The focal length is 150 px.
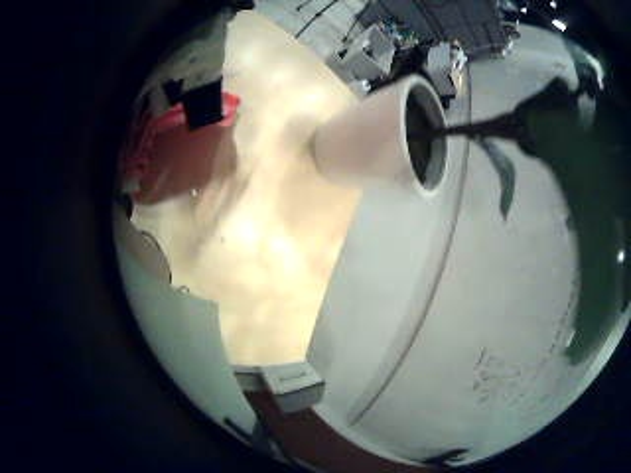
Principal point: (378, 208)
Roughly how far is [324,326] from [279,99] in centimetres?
120.5

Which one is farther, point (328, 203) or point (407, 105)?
point (328, 203)

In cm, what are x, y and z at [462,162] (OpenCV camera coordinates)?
(46.0, -25.1, 72.3)

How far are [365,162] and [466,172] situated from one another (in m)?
0.694

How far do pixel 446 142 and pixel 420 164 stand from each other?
7.5 cm

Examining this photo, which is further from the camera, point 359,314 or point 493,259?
point 359,314

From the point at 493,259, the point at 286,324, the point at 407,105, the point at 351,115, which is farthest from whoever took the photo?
the point at 493,259

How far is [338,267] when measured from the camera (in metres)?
0.920

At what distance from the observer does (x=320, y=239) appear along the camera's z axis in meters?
0.319

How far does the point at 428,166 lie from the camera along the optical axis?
280mm

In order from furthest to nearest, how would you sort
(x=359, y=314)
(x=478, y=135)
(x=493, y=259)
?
(x=359, y=314) > (x=493, y=259) > (x=478, y=135)

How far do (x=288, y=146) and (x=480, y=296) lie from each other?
2.604ft

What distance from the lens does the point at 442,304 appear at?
0.541 metres

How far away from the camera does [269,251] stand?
0.769 ft

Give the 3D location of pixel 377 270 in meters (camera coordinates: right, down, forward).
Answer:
(-0.004, 0.341, 0.766)

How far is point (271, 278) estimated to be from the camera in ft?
0.778

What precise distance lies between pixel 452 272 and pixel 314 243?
22.48 inches

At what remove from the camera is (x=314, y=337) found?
816 mm

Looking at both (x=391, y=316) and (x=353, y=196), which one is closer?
(x=353, y=196)

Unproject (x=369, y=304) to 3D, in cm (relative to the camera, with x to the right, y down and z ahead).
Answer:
(-4.7, 52.4, 71.6)

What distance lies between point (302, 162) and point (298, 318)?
0.368 m

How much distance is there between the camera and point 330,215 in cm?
33.2

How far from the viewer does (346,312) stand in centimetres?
76.9
